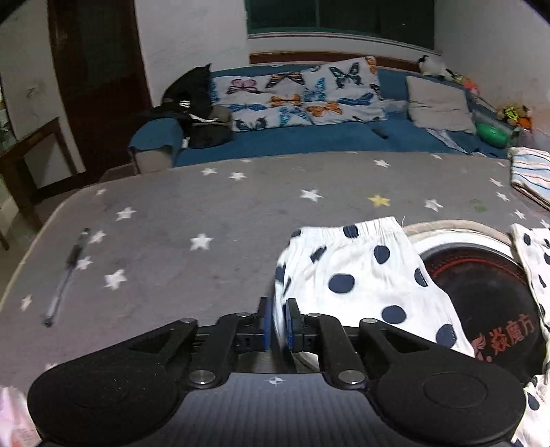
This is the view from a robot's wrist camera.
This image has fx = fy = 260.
1. Roughly how far is the pen at (65, 275) from the black bag at (202, 110) in the actual scene, in cm?
128.4 centimetres.
2. distance camera the pen at (65, 275)
Use cm.
22.7 centimetres.
3. how much further is the point at (420, 212) than the point at (362, 261) from the cam
Use cm.
8.0 centimetres.
4. Give me the range from the camera to the black bag at (202, 110). Use cm.
124.5 centimetres.
5. From this vantage point, how far off is the point at (91, 178), in cm?
199.1 centimetres.
6. For this photo, is the point at (451, 328) or the point at (91, 276) closer to the camera?
The point at (451, 328).
7. Work out how far the point at (420, 212) is from the point at (449, 269). Use cm.
8.7 centimetres.
8. Estimate the camera's range to the point at (449, 269). Use cm.
21.1 centimetres.
